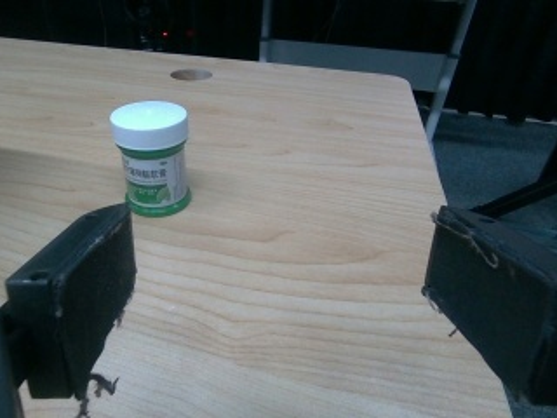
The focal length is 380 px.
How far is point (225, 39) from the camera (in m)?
2.019
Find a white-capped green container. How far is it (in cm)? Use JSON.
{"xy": [147, 122], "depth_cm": 18.9}
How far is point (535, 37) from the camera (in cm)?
178.8
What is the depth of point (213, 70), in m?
0.462
